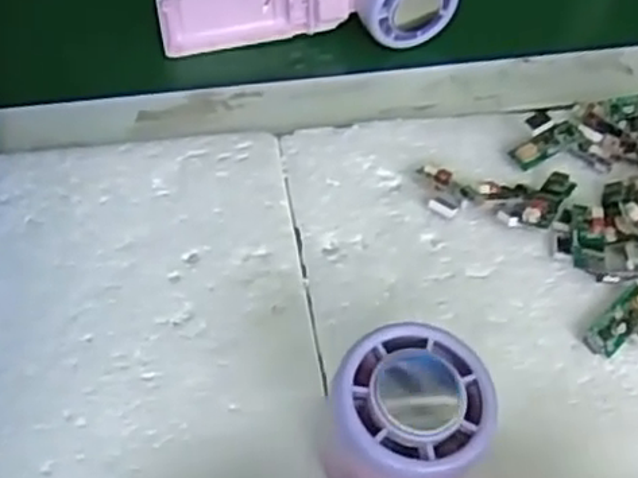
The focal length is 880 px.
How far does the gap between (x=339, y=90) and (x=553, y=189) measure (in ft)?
0.436

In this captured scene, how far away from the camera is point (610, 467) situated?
0.345 m

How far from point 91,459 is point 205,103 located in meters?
0.210

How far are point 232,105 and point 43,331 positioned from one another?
0.167m

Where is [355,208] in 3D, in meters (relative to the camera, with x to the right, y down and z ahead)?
(0.017, -0.015, 0.419)

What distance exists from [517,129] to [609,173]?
4.9 cm

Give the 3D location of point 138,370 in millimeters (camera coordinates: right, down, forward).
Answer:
(-75, 54, 360)

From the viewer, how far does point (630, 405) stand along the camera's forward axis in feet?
1.192

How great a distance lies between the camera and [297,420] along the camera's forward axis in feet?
1.150

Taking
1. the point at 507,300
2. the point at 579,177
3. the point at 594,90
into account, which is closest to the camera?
the point at 507,300

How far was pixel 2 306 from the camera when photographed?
37.5cm

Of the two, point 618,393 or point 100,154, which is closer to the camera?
point 618,393

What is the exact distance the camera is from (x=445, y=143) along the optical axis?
0.446m

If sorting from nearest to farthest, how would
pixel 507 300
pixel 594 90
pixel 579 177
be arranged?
pixel 507 300, pixel 579 177, pixel 594 90

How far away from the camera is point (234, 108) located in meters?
0.471

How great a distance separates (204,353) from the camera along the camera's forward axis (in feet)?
1.200

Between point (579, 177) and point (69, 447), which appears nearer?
point (69, 447)

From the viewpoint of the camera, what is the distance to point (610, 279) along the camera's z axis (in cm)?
39.4

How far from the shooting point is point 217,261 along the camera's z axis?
395 millimetres

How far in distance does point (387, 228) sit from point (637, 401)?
0.427 ft

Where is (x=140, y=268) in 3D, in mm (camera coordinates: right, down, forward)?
(-80, 13, 391)
